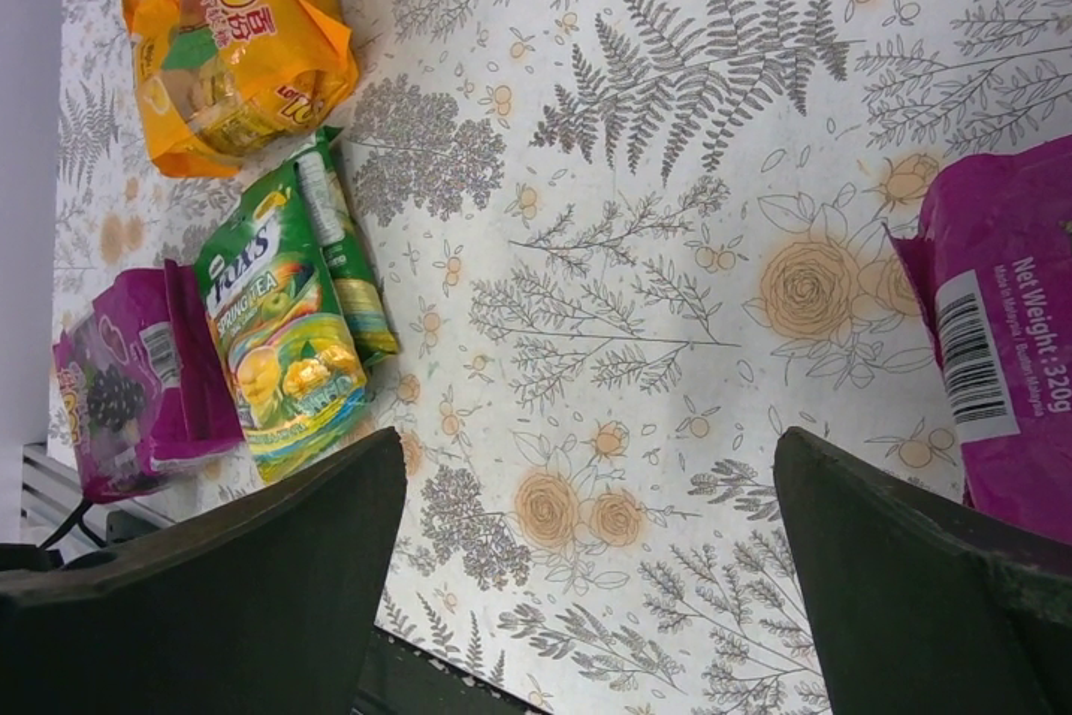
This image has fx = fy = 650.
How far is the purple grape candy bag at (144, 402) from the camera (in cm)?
45.1
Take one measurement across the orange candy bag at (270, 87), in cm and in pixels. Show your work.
Physical span ~ 14.1 cm
Opposite edges: (136, 87), (353, 87)
Span in pixels = 353 - 136 = 217 px
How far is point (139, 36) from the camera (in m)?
0.422
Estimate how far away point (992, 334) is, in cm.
17.2
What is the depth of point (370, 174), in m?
0.401
